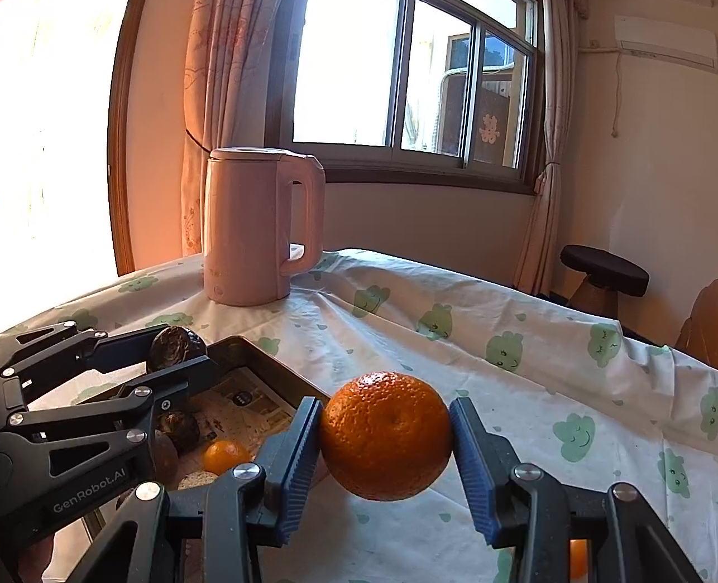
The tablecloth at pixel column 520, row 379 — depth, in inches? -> Estimated at 13.1 in.
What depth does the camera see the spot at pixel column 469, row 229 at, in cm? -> That's 184.2 cm.
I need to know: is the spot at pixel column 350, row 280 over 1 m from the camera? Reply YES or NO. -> NO
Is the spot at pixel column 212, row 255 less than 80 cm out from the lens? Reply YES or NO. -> YES
